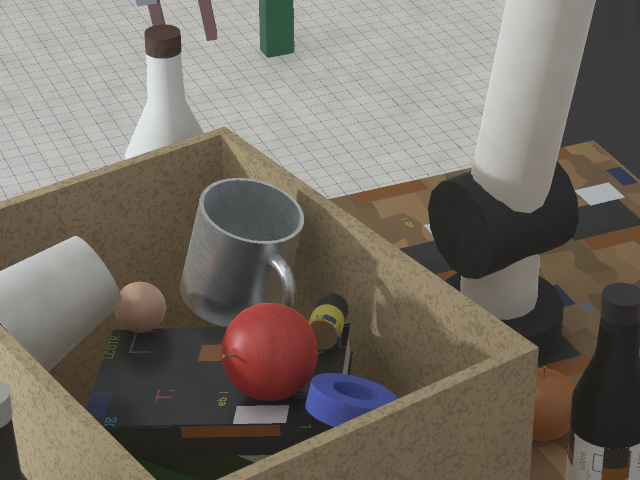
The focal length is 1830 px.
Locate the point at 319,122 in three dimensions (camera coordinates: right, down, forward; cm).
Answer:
(-0.1, -22.6, 352.7)

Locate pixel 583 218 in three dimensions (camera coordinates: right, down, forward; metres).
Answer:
(0.265, -0.022, 1.841)

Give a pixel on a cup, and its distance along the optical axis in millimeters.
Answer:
(56, 299), 1314 millimeters

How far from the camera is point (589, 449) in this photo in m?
1.351

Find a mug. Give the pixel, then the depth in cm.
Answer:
[236,262], 139.4 cm

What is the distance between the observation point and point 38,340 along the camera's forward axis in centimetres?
130.6

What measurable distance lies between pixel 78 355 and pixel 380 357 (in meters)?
0.277

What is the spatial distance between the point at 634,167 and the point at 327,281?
126.5 cm

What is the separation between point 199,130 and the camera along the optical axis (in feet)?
5.125

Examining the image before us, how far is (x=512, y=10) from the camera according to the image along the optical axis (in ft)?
4.767

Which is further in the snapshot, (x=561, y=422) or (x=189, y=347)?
(x=561, y=422)

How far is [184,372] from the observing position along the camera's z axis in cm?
137.3

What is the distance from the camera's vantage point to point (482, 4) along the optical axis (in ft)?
13.065

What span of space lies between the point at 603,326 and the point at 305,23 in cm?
265.5

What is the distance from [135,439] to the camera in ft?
4.349

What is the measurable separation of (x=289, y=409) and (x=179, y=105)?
338mm

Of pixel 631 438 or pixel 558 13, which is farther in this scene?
pixel 558 13

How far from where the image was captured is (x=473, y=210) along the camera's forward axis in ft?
5.114
